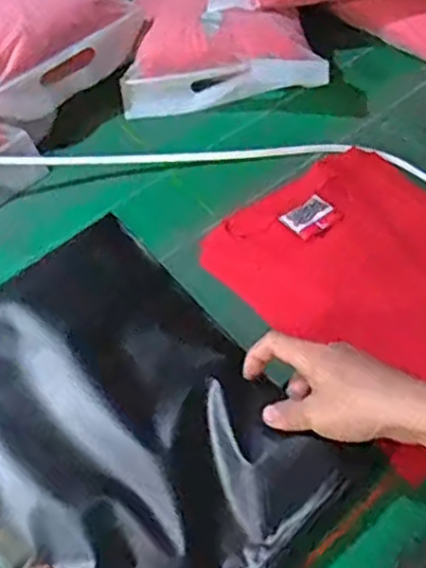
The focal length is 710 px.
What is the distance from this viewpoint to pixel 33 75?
0.729 metres

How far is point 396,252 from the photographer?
673 mm

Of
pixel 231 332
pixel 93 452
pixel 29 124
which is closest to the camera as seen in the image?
pixel 93 452

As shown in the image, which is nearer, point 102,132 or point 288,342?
point 288,342

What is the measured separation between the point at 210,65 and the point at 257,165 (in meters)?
0.133

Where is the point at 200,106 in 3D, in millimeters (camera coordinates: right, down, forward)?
(-15, -208, 811)

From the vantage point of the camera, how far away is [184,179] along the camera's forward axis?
75.4 cm

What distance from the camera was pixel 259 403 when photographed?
614 millimetres

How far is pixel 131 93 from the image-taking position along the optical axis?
0.806 metres

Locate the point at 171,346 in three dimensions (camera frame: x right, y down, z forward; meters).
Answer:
(-0.036, 0.052, 0.635)

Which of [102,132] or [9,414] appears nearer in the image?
[9,414]

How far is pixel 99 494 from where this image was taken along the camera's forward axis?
0.567 meters

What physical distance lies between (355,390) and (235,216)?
23.8 cm

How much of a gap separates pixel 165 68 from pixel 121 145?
10.6 centimetres

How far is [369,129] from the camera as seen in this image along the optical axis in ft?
2.749

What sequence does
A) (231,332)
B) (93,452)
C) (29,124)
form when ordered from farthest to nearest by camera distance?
1. (29,124)
2. (231,332)
3. (93,452)

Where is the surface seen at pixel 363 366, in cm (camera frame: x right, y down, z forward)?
(11.0, 5.8, 54.8)

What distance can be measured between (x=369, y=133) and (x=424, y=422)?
426mm

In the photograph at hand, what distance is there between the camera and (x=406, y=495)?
59.6cm

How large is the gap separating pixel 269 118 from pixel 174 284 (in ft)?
0.816

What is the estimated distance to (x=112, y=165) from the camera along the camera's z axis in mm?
755

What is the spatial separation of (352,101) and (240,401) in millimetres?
411
